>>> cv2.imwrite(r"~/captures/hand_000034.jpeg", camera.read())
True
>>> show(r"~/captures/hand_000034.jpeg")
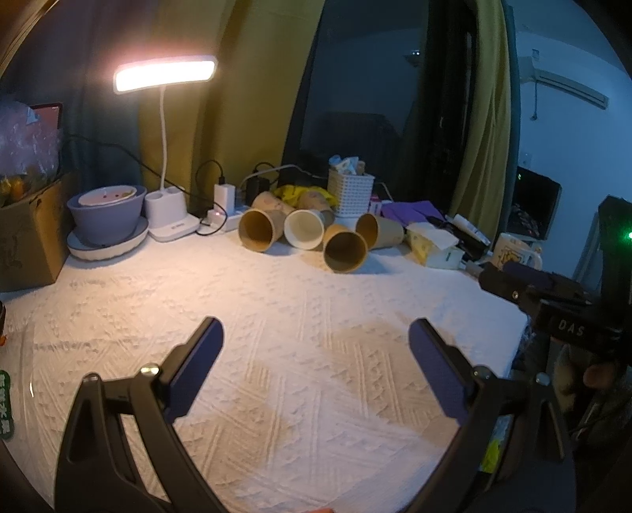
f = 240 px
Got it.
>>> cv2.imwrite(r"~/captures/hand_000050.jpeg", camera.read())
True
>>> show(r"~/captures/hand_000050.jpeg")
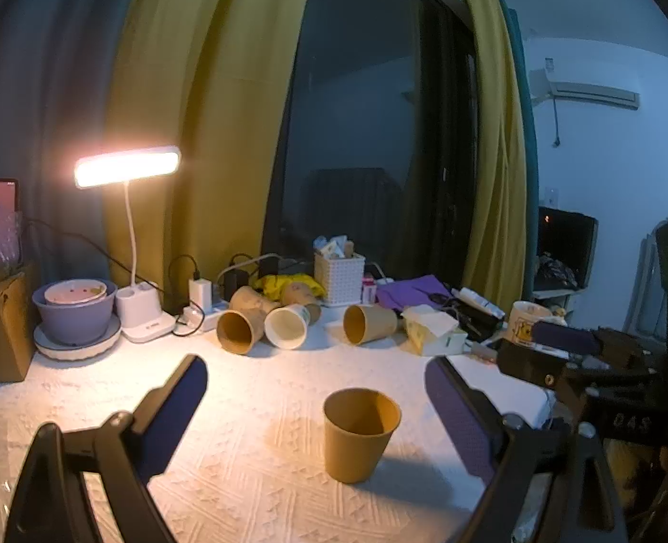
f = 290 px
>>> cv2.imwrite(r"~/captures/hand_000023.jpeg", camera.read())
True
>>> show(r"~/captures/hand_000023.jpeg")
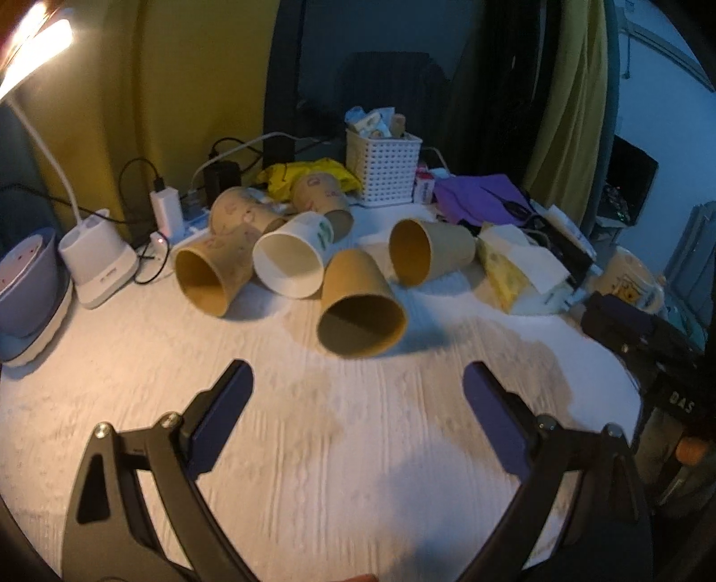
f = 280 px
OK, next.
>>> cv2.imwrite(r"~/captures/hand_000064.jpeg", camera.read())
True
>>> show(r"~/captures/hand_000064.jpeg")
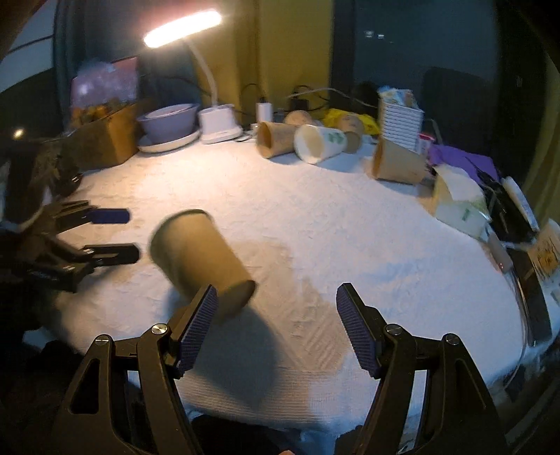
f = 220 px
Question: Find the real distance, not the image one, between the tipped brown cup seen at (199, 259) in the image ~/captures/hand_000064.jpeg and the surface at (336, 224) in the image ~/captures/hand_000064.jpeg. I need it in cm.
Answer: 17.3

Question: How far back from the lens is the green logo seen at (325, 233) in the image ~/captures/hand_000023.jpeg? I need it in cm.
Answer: 28.2

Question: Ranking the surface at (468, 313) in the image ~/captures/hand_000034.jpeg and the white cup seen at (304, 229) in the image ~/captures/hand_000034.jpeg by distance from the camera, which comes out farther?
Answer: white cup seen at (304, 229) in the image ~/captures/hand_000034.jpeg

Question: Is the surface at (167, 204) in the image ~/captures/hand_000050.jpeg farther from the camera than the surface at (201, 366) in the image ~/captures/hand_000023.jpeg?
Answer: yes

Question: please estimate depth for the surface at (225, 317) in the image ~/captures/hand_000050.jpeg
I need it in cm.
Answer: 45.7

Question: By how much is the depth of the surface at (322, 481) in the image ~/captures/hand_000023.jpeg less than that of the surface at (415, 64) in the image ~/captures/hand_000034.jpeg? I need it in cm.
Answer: 68.8

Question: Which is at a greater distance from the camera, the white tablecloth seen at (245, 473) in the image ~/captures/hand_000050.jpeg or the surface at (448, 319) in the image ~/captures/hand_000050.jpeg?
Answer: surface at (448, 319) in the image ~/captures/hand_000050.jpeg

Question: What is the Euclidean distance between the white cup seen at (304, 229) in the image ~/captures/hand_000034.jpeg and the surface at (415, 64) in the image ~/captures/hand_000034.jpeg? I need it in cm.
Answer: 111.0

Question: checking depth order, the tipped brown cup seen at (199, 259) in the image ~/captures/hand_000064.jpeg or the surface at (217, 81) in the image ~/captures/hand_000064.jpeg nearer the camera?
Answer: tipped brown cup seen at (199, 259) in the image ~/captures/hand_000064.jpeg

